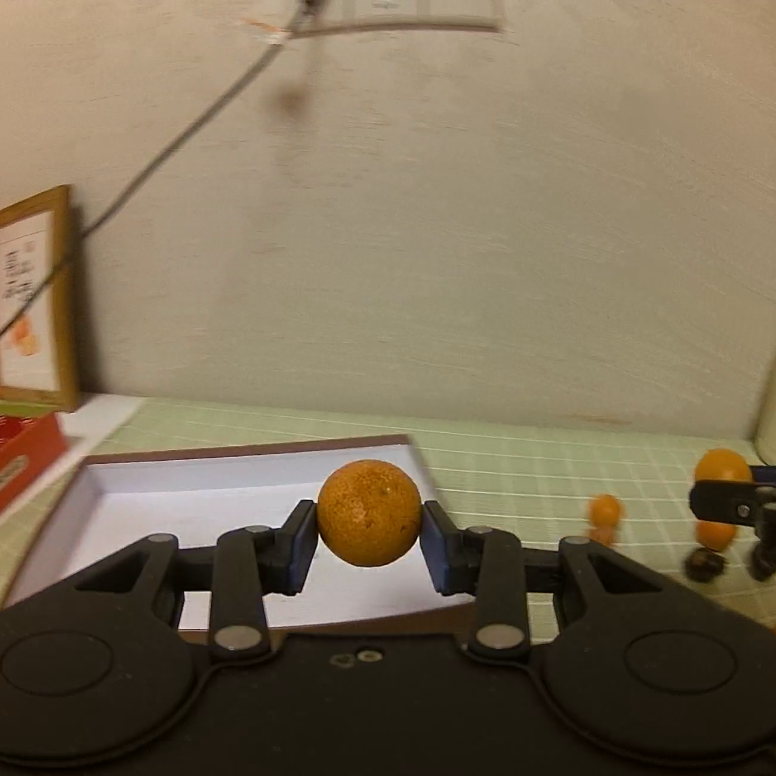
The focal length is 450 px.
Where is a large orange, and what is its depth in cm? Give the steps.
Location: (369, 505)
Endpoints: (368, 459), (368, 566)
Size in pixels = 566 - 459 = 107 px
True size ≈ 3.5 cm
Distance = focal length · true size / size in pixels = 450 · 3.5 / 107 = 14.7 cm
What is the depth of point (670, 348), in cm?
47.1
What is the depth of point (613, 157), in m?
0.395
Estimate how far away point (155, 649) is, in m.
0.053
